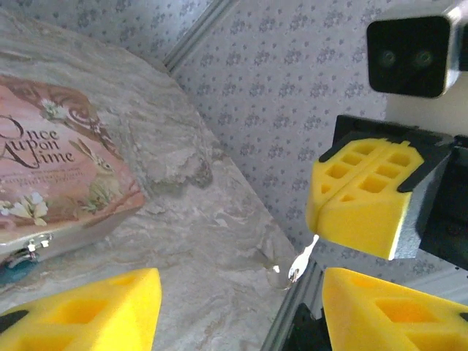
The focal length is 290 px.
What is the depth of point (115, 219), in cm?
31.3
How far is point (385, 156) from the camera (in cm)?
14.3
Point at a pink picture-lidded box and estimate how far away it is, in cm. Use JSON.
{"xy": [69, 188], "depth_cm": 27.0}
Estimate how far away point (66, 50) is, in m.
0.539
